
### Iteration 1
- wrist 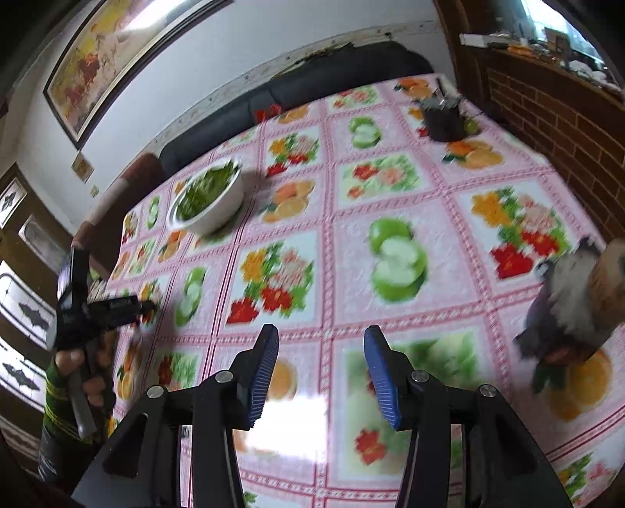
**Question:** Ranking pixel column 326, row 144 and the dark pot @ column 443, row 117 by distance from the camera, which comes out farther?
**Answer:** pixel column 326, row 144

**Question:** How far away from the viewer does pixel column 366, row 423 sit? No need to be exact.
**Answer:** 13 cm


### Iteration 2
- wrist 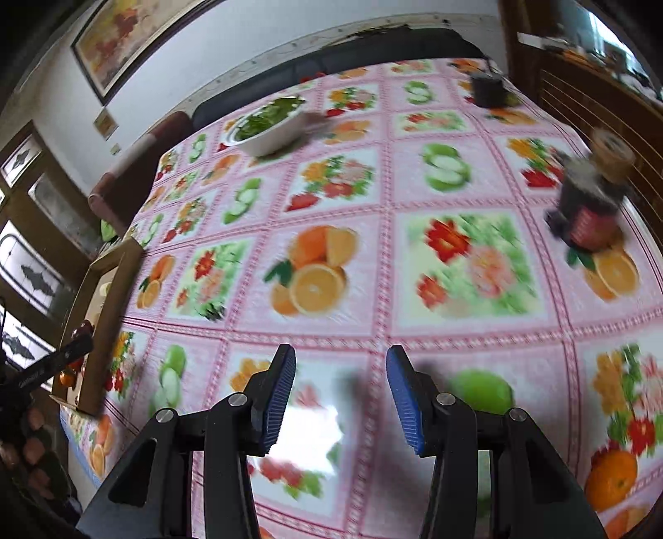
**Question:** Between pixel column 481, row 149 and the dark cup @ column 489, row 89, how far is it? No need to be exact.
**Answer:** 16 cm

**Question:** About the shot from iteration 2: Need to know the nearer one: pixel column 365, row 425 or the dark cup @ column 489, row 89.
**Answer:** pixel column 365, row 425


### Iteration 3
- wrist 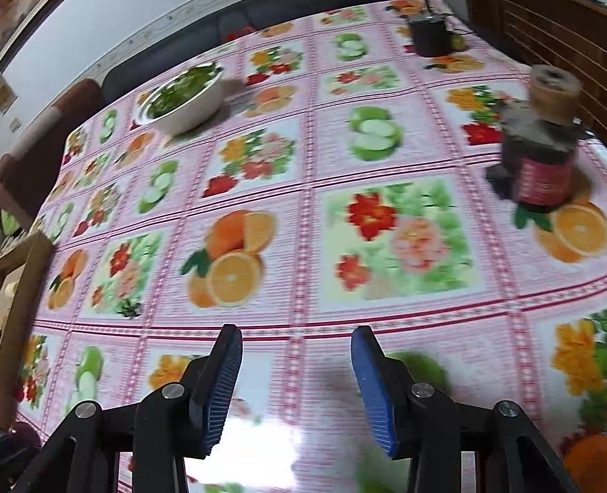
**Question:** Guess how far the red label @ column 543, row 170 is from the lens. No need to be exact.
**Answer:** 13 cm

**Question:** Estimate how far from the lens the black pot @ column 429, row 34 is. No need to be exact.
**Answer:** 31 cm

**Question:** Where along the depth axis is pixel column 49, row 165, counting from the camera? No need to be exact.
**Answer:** 114 cm

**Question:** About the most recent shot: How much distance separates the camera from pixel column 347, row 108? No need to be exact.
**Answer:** 30 cm


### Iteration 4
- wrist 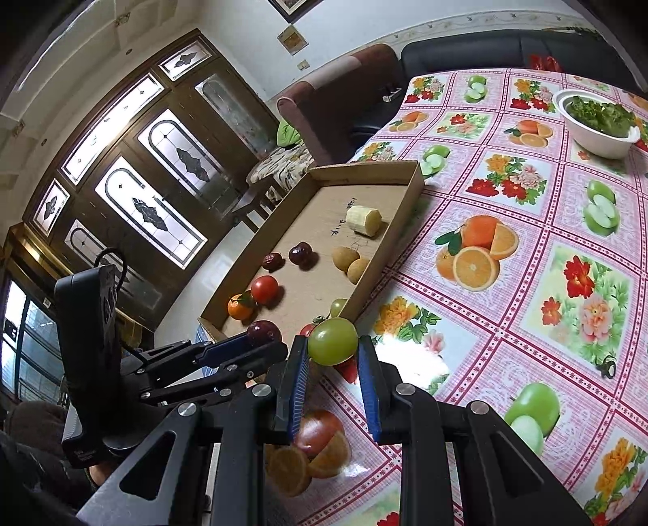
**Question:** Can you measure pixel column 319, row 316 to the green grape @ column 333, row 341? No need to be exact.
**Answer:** 14 cm

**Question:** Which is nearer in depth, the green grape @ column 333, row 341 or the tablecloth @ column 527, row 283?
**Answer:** the green grape

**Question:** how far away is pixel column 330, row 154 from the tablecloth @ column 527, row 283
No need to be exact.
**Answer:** 137 cm


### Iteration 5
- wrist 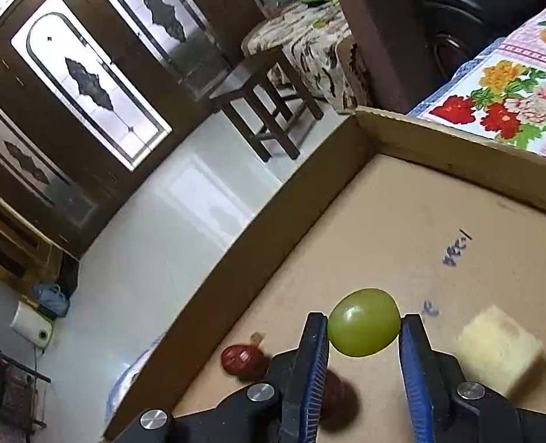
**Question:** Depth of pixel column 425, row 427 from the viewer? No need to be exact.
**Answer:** 6 cm


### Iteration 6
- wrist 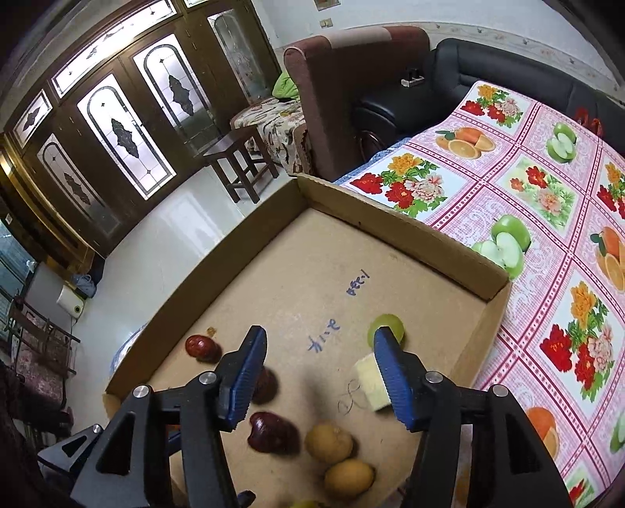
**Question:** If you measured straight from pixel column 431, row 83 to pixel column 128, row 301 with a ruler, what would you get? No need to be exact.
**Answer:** 273 cm

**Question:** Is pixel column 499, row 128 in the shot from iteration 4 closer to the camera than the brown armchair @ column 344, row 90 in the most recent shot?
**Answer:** yes

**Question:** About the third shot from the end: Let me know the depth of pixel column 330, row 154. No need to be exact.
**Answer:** 132 cm

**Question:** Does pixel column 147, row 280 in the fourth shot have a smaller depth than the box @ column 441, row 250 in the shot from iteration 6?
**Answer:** no

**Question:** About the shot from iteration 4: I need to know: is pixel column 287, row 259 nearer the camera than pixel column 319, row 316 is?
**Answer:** no

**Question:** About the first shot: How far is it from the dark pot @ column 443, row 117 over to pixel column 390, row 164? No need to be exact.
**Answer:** 10 cm

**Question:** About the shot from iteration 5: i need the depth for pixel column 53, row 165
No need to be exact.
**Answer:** 261 cm

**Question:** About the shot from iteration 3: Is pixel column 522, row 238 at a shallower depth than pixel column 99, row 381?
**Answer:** yes

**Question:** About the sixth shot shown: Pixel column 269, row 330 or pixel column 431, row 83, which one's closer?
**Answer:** pixel column 269, row 330

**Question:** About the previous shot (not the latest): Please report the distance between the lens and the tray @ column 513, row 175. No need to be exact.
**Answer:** 16 cm

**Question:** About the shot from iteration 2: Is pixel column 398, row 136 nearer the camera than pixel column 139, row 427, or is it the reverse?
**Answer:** pixel column 139, row 427

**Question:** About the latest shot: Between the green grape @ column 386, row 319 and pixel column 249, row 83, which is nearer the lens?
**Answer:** the green grape @ column 386, row 319

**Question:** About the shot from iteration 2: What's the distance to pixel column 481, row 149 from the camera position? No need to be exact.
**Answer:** 22 cm

